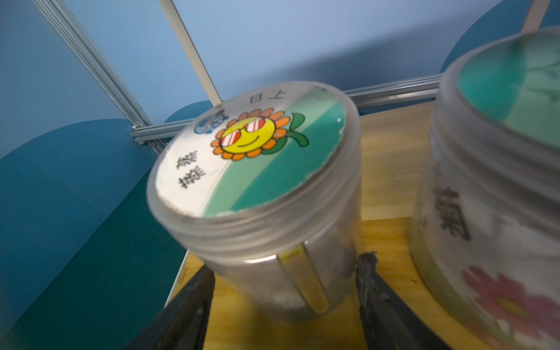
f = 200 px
Which sits further from the lens, the spot at pixel (401, 249) or the spot at pixel (62, 209)? Answer: the spot at pixel (62, 209)
Which one is more in the foreground, the spot at pixel (65, 239) or the spot at pixel (393, 328)? Answer: the spot at pixel (393, 328)
Which of these is closer to the viewer: the spot at pixel (263, 117) or the spot at pixel (389, 16)? Answer: the spot at pixel (263, 117)
please estimate depth for the spot at pixel (187, 288) Answer: roughly 7.9 centimeters
